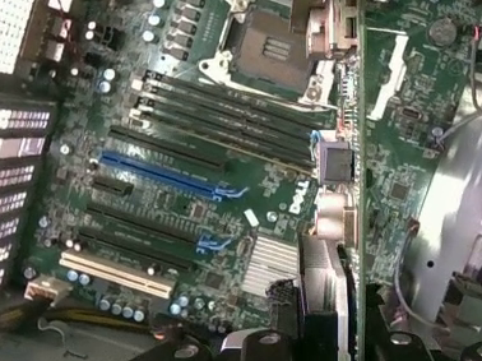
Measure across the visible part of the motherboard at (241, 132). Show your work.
Physical size ≈ 29.0 cm
Opposite edges: (59, 68), (423, 197)
Size in the image = √((423 - 59)² + (197 - 68)²) = 386 px
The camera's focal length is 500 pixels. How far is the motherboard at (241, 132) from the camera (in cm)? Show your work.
Distance from the camera = focal length · physical size / size in the image = 500 · 29.0 / 386 = 37.6 cm
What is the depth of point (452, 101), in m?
0.38
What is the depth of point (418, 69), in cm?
37.8
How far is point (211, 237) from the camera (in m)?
0.38
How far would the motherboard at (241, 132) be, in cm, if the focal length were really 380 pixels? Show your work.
Distance from the camera = focal length · physical size / size in the image = 380 · 29.0 / 386 = 28.5 cm
